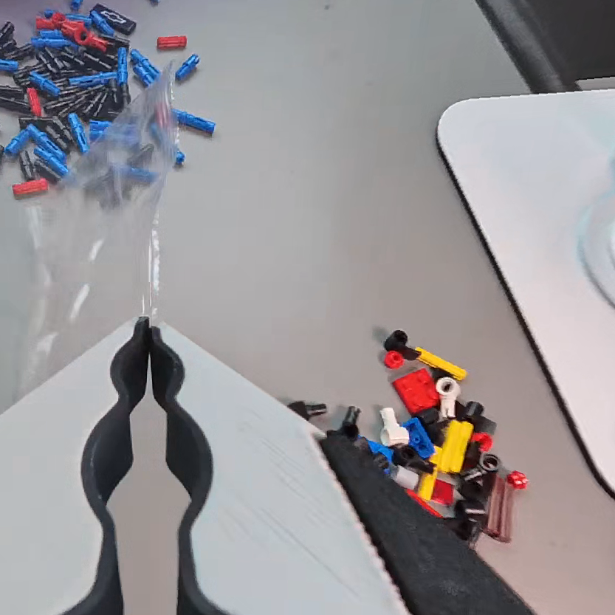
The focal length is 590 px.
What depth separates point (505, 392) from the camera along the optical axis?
0.936 feet

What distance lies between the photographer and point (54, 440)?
3.39 inches

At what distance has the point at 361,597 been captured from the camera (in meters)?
0.07

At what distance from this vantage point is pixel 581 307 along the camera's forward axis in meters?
0.32

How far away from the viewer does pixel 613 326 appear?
0.32m

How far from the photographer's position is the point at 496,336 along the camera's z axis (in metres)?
0.30

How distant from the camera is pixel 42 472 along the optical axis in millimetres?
80

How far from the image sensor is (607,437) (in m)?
0.28

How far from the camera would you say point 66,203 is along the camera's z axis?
0.833 ft
